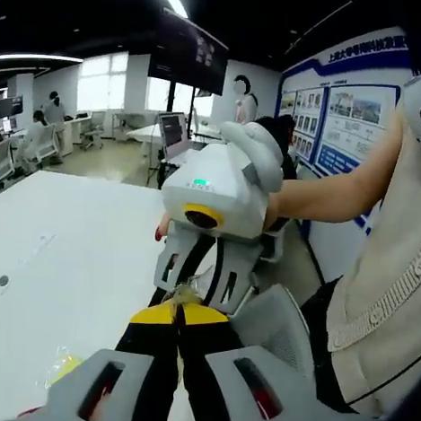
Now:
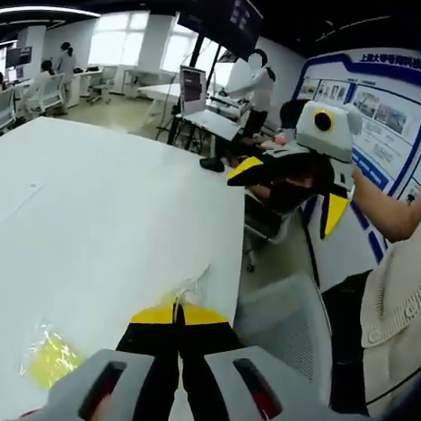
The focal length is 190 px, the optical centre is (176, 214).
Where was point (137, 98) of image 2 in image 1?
[128, 140]
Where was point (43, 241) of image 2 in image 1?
[58, 284]
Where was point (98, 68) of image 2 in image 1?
[87, 114]
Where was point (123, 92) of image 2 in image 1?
[114, 136]
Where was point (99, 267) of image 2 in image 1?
[106, 301]
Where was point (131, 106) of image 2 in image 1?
[123, 149]
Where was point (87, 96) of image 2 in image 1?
[80, 143]
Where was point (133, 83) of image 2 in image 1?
[122, 126]
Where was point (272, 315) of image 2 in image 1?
[256, 325]
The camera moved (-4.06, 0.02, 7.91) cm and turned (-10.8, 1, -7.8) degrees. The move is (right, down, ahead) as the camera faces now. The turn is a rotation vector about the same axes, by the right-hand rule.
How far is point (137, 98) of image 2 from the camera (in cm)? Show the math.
In image 1: (128, 140)
Lens distortion: too large to triangulate
Depth by eye ≈ 418.0 cm
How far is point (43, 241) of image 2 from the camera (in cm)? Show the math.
In image 1: (58, 284)
Lens distortion: too large to triangulate
Depth by eye ≈ 33.1 cm
